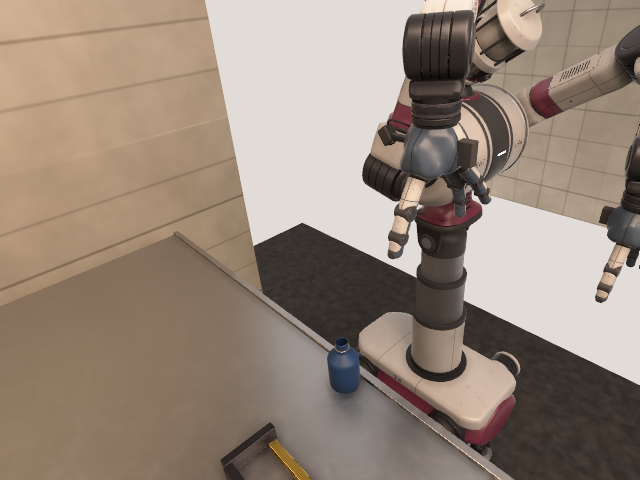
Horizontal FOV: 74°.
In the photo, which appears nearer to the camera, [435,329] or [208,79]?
[435,329]

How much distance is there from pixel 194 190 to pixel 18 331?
918mm

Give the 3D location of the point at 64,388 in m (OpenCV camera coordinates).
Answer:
(-0.636, 0.369, 1.057)

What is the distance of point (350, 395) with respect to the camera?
37.85 inches

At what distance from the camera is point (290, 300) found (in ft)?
8.75

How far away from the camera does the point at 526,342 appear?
219.2 cm

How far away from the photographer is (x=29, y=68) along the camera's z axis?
4.665 ft

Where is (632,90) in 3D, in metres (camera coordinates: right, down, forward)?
(1.941, -0.929, 2.638)

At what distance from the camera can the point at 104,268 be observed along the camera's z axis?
1.54 meters

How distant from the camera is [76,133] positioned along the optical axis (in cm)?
157.6

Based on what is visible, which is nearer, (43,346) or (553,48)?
(43,346)

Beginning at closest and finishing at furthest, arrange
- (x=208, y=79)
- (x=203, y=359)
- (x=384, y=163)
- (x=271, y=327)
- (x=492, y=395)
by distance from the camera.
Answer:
(x=384, y=163)
(x=203, y=359)
(x=271, y=327)
(x=492, y=395)
(x=208, y=79)

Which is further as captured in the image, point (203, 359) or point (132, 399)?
point (203, 359)

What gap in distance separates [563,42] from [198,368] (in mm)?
3067

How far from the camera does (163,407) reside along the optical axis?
3.213 ft

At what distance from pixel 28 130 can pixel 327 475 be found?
148.0cm

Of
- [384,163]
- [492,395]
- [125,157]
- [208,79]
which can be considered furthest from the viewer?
[208,79]

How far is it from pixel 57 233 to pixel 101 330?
2.062 feet

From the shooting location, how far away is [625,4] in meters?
2.50

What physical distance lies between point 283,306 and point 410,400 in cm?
135.0

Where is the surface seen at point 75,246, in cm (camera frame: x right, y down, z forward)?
(-98.2, 2.6, 170.5)

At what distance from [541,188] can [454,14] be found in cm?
328.0

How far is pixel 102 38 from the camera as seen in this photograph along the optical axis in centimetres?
153.0
